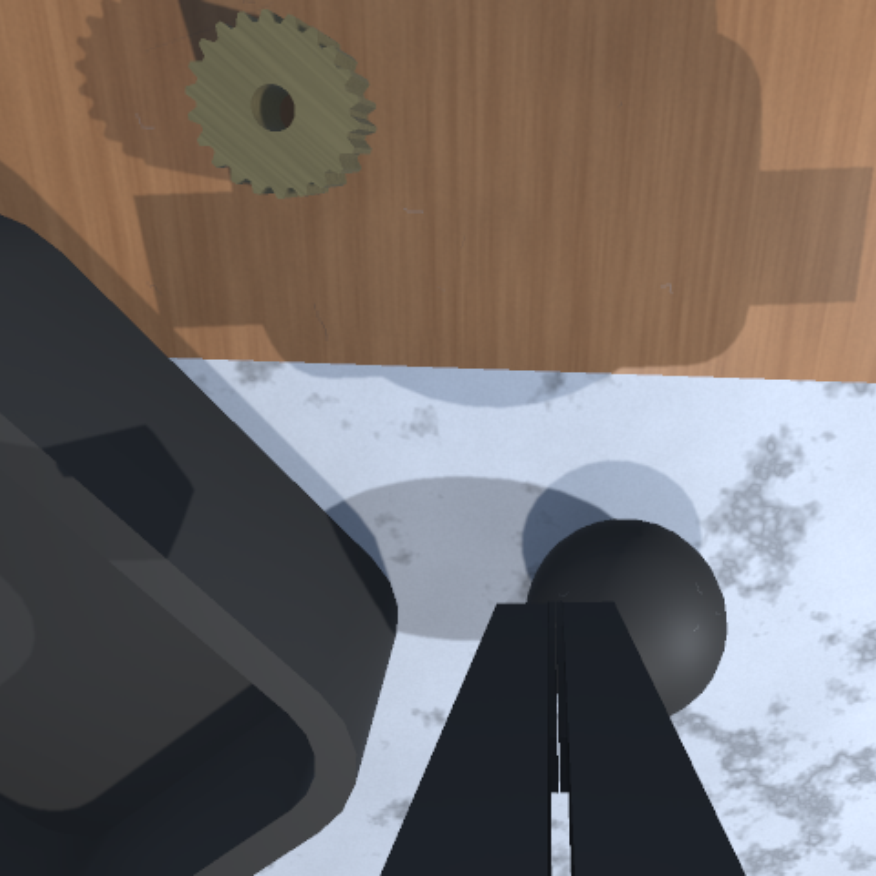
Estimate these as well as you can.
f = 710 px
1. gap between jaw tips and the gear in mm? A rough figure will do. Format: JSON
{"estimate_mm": 92}
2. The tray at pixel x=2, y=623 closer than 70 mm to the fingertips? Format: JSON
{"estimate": false}
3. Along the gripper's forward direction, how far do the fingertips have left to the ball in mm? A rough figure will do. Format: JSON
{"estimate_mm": 29}
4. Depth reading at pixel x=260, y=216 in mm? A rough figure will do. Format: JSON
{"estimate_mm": 128}
